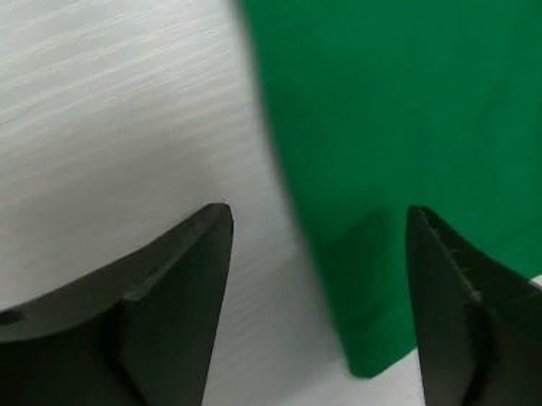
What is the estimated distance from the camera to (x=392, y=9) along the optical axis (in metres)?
0.15

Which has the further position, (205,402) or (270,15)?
(205,402)

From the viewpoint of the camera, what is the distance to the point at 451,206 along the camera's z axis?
179 mm

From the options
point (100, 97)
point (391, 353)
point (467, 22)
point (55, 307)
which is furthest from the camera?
point (391, 353)

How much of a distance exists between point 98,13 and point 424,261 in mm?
89

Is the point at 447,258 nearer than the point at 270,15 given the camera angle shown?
Yes

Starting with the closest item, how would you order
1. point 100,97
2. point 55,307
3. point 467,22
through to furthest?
point 55,307, point 100,97, point 467,22

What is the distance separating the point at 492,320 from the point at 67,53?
105mm

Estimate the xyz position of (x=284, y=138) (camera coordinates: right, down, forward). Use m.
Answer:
(0.004, -0.017, 0.152)

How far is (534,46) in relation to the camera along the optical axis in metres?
0.17

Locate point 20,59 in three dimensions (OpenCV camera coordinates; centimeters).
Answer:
(-5.4, -3.1, 12.6)

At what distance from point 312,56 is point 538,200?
0.10 m

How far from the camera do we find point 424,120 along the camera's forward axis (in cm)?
16.4

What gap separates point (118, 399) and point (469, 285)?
0.05 metres

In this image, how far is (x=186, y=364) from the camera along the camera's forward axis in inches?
4.55

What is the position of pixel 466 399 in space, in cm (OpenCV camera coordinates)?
(2.7, 2.7, 7.8)

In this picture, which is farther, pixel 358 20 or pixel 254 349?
pixel 254 349

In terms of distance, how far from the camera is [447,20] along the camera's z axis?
15.6 cm

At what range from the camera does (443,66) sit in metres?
0.16

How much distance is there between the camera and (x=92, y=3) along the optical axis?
127 mm

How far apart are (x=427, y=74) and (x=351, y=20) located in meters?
0.03

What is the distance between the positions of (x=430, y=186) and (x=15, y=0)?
122 millimetres

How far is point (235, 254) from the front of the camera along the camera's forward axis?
15.8cm
